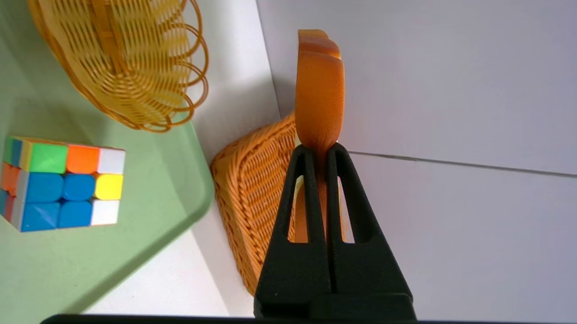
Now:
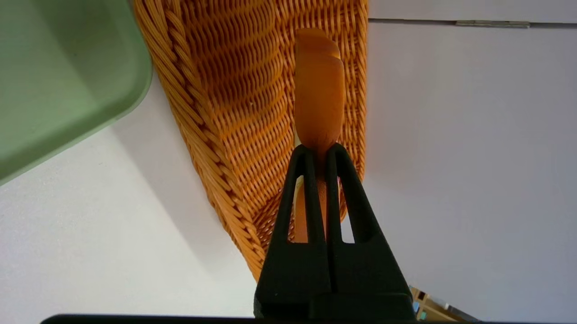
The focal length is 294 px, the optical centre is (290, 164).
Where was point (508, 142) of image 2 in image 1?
[427, 221]
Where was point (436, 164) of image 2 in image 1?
[390, 237]
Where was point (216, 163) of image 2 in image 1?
[253, 245]
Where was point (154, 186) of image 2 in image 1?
[207, 260]
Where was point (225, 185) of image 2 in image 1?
[257, 257]
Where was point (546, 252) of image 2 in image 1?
[472, 296]
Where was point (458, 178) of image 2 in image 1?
[406, 246]
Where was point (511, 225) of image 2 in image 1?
[446, 277]
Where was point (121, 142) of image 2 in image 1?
[194, 234]
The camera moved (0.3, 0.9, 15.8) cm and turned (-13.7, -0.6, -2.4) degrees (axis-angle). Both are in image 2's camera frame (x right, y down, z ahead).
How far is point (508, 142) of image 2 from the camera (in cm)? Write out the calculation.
Match in image 1: (427, 221)
Lens distortion: small
With the camera's turn undone = (427, 221) rotated by (13.7, 0.6, 2.4) degrees = (427, 156)
Disparity in x = 427 − 508 = -81 px
Pixels from centre = 427 − 290 = 137 px
Depth = (focal length × move right − pixels from centre × move ahead) / disparity = (294 × 0.3 − 137 × 15.8) / (-81) = (88.2 − 2164.6) / (-81) = -2076.4 / (-81) = 25.6 cm
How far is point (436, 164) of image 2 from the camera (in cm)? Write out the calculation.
Match in image 1: (390, 237)
Lens distortion: small
With the camera's turn undone = (390, 237) rotated by (13.7, 0.6, 2.4) degrees = (389, 169)
Disparity in x = 389 − 436 = -47 px
Pixels from centre = 389 − 290 = 99 px
Depth = (focal length × move right − pixels from centre × move ahead) / disparity = (294 × 0.3 − 99 × 15.8) / (-47) = (88.2 − 1564.2) / (-47) = -1476 / (-47) = 31.4 cm
